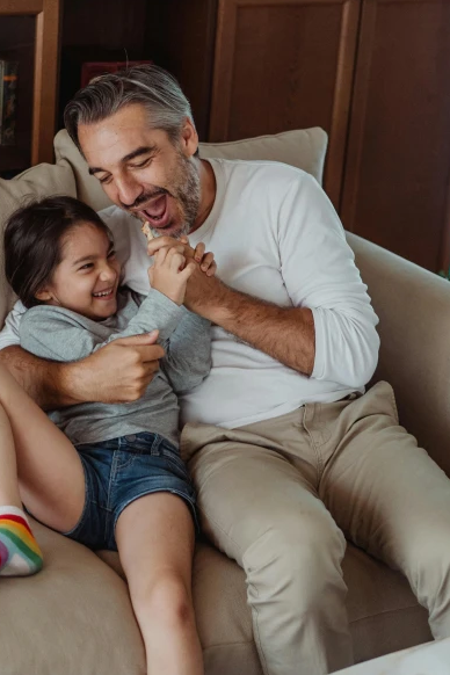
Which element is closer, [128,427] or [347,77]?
[128,427]

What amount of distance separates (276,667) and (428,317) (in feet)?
2.56

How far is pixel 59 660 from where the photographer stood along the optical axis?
1.50 m

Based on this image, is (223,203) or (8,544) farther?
(223,203)

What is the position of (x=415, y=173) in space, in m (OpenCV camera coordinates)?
(0.56, -0.48, 3.29)

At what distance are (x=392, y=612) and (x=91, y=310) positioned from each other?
2.34ft

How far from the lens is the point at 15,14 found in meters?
2.49

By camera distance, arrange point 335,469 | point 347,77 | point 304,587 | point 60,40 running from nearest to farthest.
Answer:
point 304,587, point 335,469, point 60,40, point 347,77

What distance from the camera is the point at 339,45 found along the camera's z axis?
3.00 m

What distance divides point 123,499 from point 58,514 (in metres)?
0.11

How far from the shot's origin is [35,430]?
1.72 m

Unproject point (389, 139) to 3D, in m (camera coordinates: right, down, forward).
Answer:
(0.47, -0.56, 3.20)

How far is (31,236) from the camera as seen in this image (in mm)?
1907

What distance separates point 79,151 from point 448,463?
0.90 meters

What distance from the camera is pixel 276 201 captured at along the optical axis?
2.00 metres

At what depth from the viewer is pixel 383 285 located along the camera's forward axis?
87.1 inches

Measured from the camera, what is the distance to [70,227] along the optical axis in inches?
75.3

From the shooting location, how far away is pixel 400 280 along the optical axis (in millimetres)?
2197

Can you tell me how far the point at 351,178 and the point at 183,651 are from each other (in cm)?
192

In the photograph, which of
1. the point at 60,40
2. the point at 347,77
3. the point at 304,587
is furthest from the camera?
the point at 347,77

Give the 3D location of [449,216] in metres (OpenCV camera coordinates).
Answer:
(0.68, -0.37, 3.40)

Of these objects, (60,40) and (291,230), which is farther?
(60,40)

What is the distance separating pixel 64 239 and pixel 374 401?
1.99 ft
